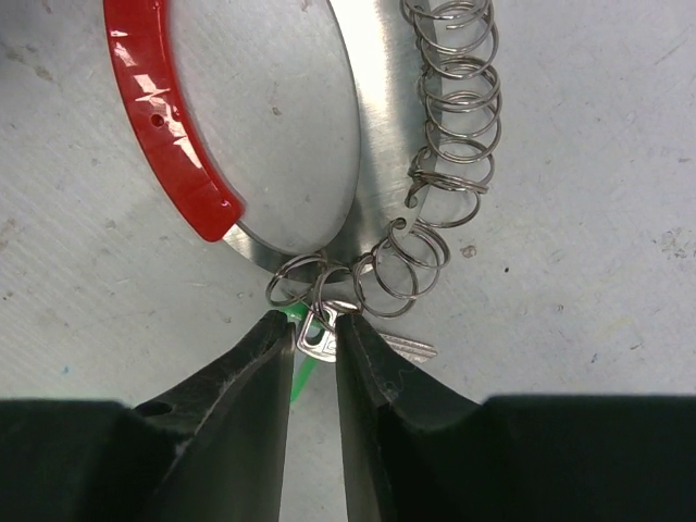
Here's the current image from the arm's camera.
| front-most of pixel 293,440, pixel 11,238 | pixel 11,238 |
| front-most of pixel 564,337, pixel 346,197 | pixel 346,197 |
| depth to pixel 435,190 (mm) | 159 |
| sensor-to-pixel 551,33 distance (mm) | 146 |
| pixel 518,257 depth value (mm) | 171 |
